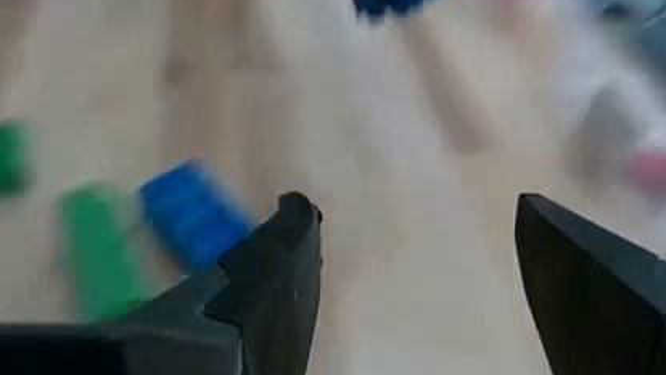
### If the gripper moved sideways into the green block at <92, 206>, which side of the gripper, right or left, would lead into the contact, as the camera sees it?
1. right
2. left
2. left

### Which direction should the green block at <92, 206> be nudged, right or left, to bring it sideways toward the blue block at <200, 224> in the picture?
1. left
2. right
2. right

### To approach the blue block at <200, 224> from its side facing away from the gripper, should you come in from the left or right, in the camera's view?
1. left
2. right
1. left

